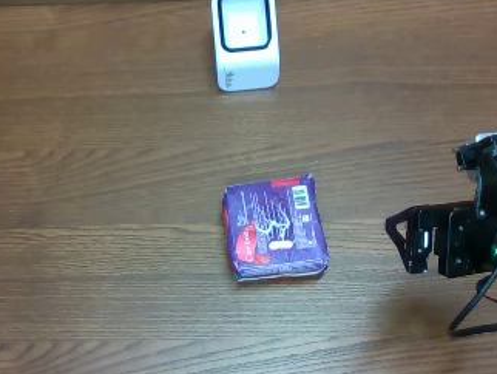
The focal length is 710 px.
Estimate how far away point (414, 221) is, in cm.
66.2
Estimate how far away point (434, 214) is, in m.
0.667
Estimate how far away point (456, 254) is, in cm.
66.2
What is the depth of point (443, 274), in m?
0.664
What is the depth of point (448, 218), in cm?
64.9
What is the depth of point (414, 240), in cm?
66.6
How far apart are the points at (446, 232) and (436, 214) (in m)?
0.023
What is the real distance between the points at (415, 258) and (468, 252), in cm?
4.8
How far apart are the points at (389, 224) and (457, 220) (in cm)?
8.9
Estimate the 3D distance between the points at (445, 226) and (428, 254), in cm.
3.6
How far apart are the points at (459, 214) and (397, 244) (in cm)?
8.1
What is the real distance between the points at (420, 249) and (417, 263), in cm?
1.7
